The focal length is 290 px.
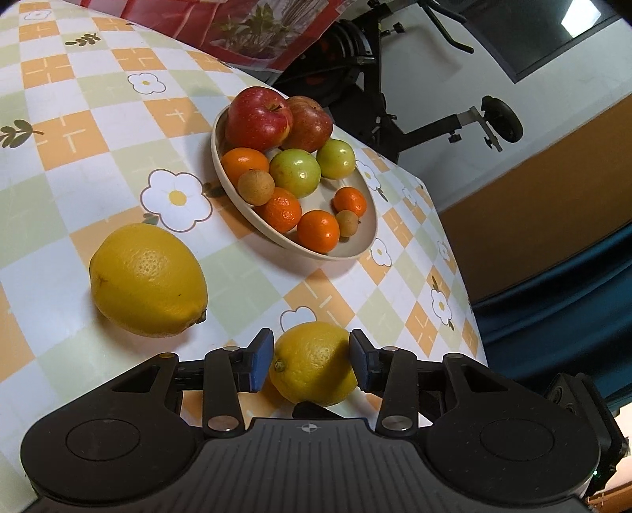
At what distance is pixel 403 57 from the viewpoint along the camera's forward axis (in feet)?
3.723

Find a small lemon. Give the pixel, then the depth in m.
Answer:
[314, 363], 0.149 m

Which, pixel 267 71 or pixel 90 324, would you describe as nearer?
pixel 90 324

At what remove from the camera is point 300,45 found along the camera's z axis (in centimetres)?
96.7

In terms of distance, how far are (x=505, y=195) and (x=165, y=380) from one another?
2.961 feet

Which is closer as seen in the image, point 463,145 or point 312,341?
point 312,341

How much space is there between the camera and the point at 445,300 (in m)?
0.418

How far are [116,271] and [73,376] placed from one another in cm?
6.8

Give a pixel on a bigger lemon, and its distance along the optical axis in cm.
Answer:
(148, 280), 11.4 cm

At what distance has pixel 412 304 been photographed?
346mm

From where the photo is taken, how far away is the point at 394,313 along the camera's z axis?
0.313 meters

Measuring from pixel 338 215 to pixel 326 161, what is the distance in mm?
66

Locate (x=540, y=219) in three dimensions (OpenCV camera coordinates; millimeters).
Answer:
(664, -138, 654)

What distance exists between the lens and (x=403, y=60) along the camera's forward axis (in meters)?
1.145

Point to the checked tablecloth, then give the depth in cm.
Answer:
[99, 166], 16.3 cm

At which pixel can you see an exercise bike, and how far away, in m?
[373, 66], 1.012 m

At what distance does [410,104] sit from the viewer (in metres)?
1.226

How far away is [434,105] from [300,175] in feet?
4.295

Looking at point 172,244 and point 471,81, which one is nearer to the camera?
point 172,244

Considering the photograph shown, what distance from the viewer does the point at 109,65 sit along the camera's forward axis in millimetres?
194

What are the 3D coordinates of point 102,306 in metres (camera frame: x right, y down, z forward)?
(-0.095, 0.018, 0.110)

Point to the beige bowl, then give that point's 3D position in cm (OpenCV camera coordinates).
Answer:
[215,146], at (-7.5, -9.6, 21.4)
